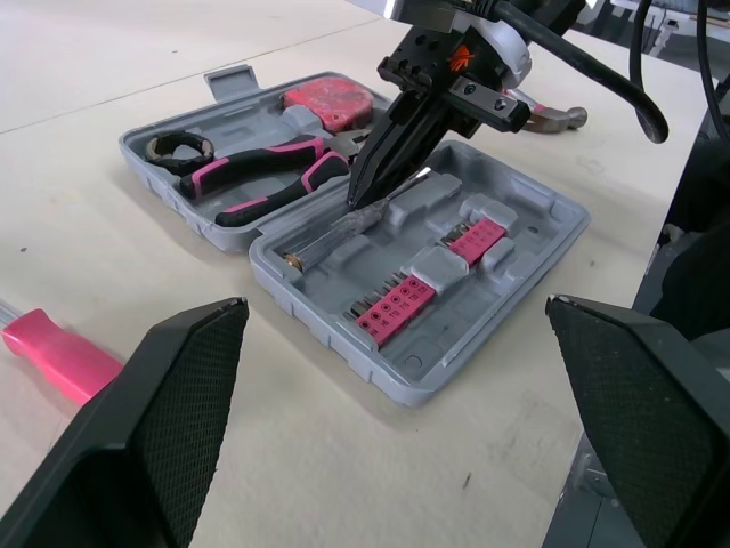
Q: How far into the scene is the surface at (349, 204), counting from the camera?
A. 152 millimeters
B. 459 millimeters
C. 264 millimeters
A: C.
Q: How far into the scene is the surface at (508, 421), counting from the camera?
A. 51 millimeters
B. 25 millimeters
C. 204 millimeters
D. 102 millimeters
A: C.
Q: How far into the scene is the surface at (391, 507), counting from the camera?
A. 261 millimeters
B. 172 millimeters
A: B.
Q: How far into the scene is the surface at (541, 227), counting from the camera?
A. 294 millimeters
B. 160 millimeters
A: A.
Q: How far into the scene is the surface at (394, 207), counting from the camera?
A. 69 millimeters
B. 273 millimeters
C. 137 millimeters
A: B.
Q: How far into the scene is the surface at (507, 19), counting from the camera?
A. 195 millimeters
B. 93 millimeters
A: A.
